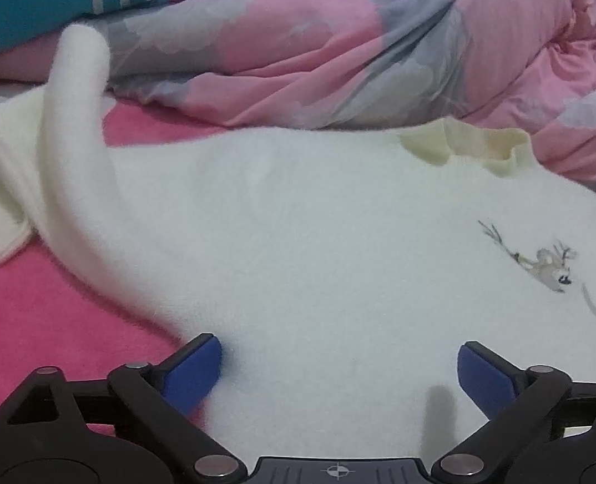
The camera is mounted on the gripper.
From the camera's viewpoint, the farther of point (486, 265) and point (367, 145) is point (367, 145).
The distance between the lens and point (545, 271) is two hundred forty-eight millimetres.
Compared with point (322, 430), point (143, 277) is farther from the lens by thirty-four millimetres.
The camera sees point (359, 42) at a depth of three hundred thirty-five millimetres.
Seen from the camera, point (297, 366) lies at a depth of one hundred fifty-four millimetres.
